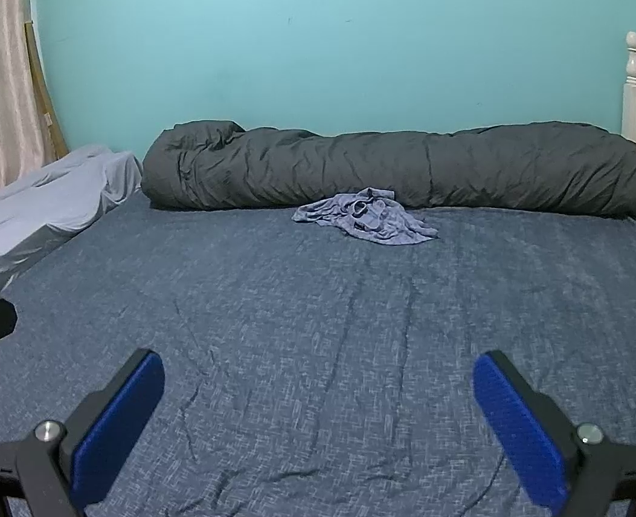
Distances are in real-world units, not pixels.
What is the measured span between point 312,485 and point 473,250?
2.090 feet

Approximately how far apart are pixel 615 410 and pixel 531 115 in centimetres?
106.4

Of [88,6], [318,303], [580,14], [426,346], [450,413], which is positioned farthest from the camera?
[88,6]

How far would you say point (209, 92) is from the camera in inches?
54.56

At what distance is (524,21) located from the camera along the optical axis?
94.8 cm

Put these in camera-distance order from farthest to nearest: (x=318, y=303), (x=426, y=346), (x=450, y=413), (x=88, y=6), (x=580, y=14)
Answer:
(x=88, y=6) > (x=580, y=14) > (x=318, y=303) > (x=426, y=346) > (x=450, y=413)

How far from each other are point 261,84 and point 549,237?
44.27 inches

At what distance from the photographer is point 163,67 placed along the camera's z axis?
53.90 inches

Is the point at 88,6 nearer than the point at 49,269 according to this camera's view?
No

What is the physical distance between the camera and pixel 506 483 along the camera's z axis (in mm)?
374

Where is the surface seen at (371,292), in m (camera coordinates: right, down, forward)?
(0.107, 0.069, 0.754)

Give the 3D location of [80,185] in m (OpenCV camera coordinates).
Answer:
(-0.961, -0.291, 1.287)

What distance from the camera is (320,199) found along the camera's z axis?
1.080 metres

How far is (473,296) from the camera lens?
70.0cm

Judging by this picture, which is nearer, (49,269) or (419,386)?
(419,386)

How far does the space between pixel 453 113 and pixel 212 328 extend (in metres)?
1.060

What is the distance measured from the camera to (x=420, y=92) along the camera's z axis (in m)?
1.196

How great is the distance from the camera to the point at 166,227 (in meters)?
1.107

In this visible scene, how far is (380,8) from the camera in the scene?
3.522 feet

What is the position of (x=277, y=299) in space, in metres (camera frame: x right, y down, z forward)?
(-0.082, 0.082, 0.763)

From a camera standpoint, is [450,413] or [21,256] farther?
[21,256]

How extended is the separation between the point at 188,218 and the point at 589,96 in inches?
57.41

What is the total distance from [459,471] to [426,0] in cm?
130.8
